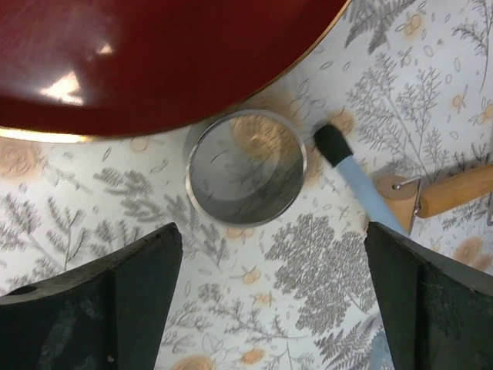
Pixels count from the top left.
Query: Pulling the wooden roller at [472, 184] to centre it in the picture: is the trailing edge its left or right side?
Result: right
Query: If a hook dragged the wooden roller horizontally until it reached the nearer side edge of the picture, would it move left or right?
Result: right
